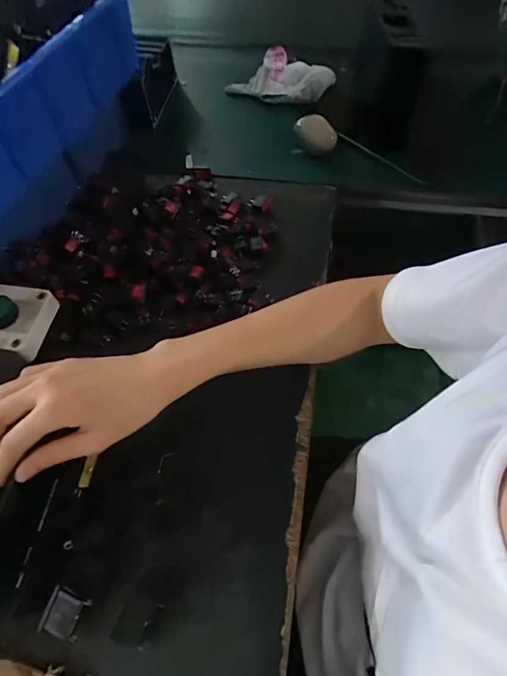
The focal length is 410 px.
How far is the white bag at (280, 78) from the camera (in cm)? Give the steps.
Endpoints: (225, 91), (335, 75)
Actual span ≈ 15.7 cm
Apparent span = √((335 - 225)² + (91 - 75)²) = 111 px
Depth = focal length · actual span / apparent span = 410 · 15.7 / 111 = 58.0 cm
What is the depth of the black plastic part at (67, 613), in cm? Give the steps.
Endpoints: (73, 592), (54, 637)
Actual span ≈ 3.5 cm
Apparent span = √((73 - 54)² + (637 - 592)²) = 49 px
Depth = focal length · actual span / apparent span = 410 · 3.5 / 49 = 29.3 cm
